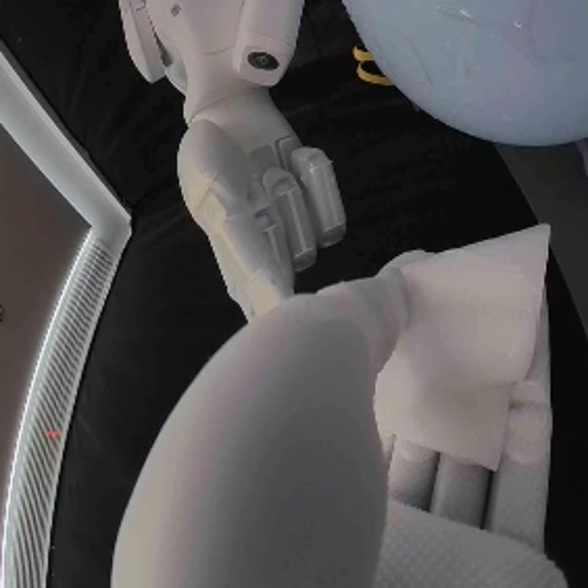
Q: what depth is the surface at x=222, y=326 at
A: 79.9 cm
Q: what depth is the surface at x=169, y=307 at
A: 97.1 cm
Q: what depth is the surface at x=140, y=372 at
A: 90.1 cm
